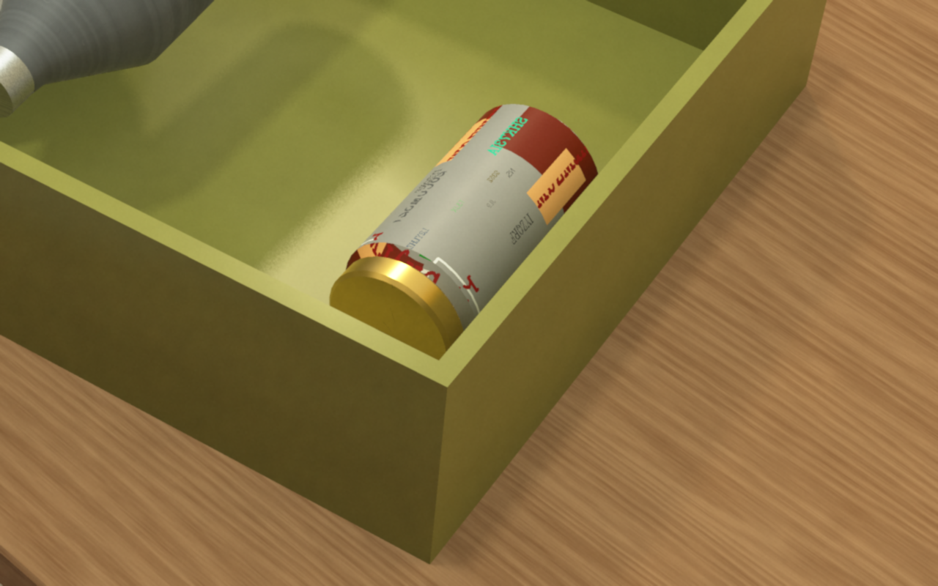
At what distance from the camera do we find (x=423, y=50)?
3.986 ft

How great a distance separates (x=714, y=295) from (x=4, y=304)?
0.35 m

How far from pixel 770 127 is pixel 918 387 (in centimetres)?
19.0

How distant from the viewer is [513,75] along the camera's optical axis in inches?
47.47

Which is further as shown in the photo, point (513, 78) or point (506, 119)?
point (513, 78)

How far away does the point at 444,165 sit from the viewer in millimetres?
1055

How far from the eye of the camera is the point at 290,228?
3.645ft

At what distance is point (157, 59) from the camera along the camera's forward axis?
1193 millimetres

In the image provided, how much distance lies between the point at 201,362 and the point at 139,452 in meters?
0.06

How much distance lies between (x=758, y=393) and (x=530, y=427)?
0.12 meters

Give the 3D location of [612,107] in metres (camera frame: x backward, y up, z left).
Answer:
(-1.193, 0.101, -0.079)

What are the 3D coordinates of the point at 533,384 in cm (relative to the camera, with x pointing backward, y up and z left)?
(-99.7, -4.2, -2.9)

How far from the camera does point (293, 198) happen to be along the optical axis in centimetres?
112.6

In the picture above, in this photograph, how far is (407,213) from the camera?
40.39 inches

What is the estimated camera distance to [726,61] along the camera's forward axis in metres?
1.05

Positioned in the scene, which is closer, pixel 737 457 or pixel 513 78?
pixel 737 457
